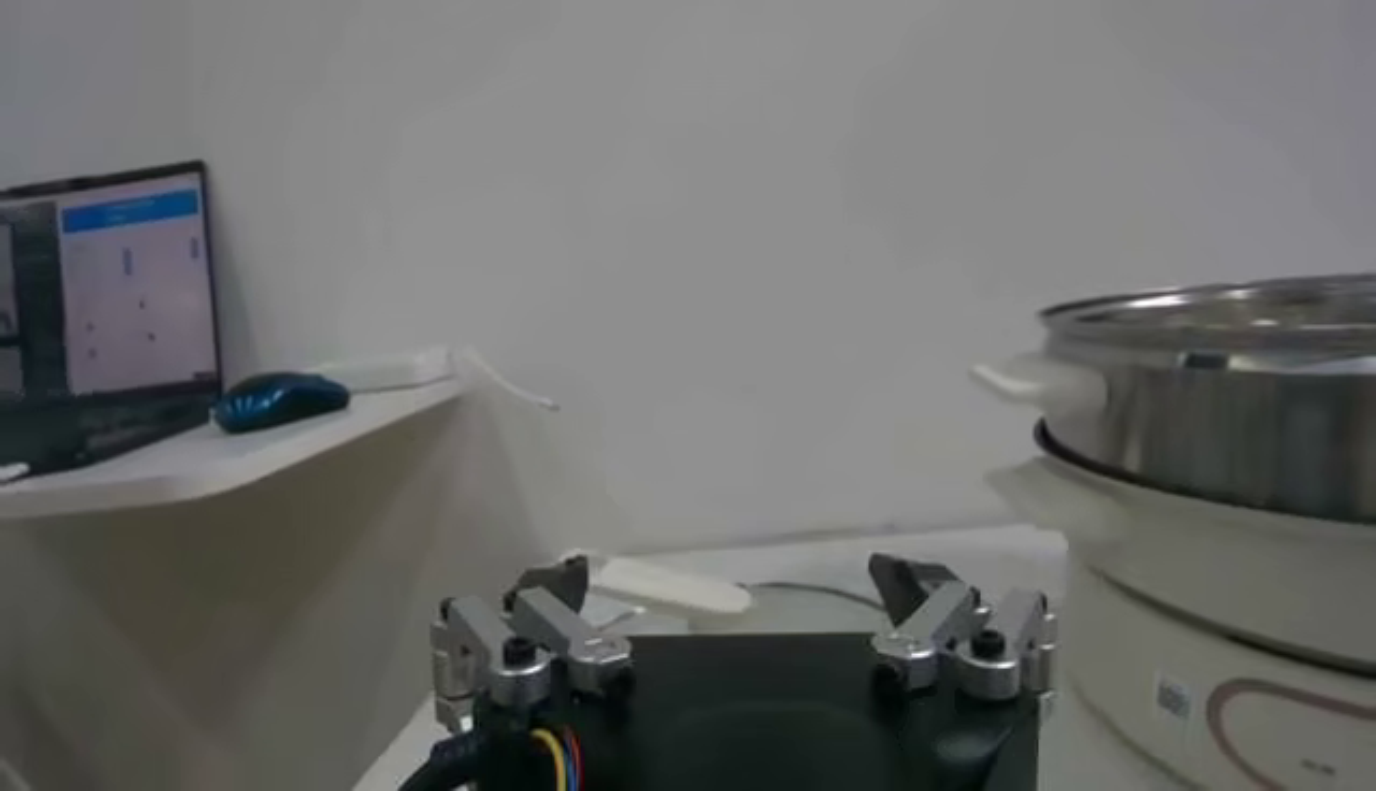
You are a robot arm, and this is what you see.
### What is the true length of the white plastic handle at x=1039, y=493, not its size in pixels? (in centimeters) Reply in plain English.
The estimated length of the white plastic handle at x=1039, y=493 is 7.1 centimeters.

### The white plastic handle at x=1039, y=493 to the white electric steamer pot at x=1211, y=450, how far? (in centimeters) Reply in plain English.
As the crow flies, the white plastic handle at x=1039, y=493 to the white electric steamer pot at x=1211, y=450 is 8.6 centimeters.

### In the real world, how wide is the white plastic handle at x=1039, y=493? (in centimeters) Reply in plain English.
To fit around the white plastic handle at x=1039, y=493, the fingers should spread 2.9 centimeters.

